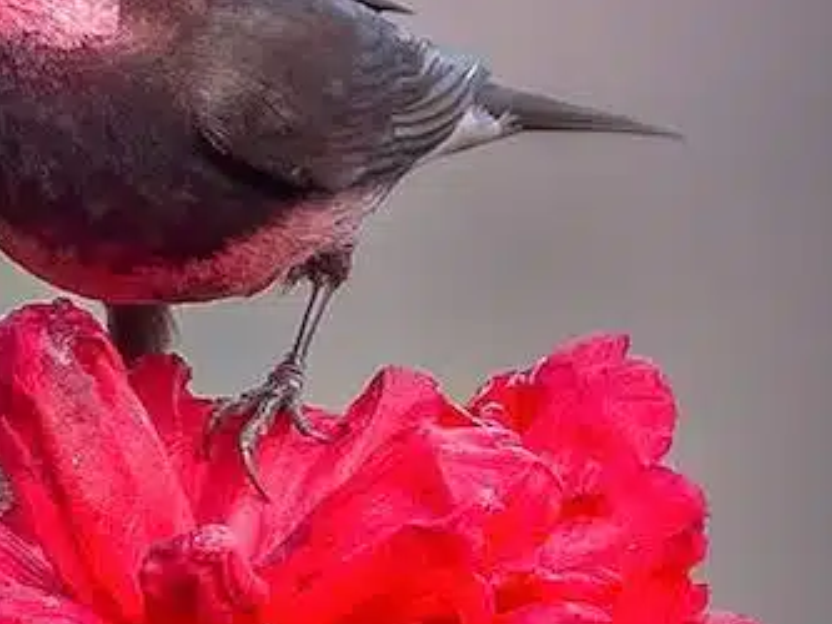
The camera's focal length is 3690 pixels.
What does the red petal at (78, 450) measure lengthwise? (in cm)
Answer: 4.6
